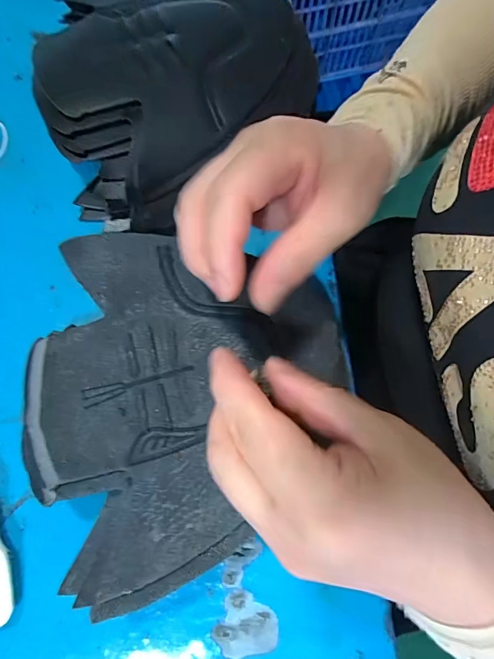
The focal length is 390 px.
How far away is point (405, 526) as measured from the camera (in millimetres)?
128

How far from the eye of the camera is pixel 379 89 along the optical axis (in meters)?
0.234

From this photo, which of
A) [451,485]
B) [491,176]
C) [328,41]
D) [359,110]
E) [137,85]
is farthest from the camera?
[328,41]

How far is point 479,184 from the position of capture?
0.184m

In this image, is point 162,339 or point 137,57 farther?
point 137,57

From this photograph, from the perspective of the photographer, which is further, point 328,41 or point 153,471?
point 328,41

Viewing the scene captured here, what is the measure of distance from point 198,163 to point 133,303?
4.41 inches

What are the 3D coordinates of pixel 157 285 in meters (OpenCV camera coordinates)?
(-0.057, -0.026, 0.239)

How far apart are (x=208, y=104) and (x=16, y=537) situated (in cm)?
31.5

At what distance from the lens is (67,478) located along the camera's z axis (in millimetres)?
198

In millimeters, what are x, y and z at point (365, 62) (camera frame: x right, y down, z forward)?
(243, -555, 867)

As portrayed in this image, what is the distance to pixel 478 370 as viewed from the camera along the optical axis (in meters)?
0.183

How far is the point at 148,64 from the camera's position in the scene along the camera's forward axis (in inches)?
11.05

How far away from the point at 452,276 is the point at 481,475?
0.095 meters

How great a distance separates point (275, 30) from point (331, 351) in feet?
0.781

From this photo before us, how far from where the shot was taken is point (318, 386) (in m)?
0.166

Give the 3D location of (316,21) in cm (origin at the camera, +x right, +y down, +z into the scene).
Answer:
(12.3, -56.5, 76.1)

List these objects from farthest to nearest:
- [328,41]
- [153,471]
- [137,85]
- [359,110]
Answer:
[328,41] → [137,85] → [359,110] → [153,471]

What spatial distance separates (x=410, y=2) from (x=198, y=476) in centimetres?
94.6

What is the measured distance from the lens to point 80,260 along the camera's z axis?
0.245 meters

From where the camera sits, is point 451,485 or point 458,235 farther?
point 458,235

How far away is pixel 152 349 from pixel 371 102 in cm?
18.4

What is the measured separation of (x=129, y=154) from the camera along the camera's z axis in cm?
27.0
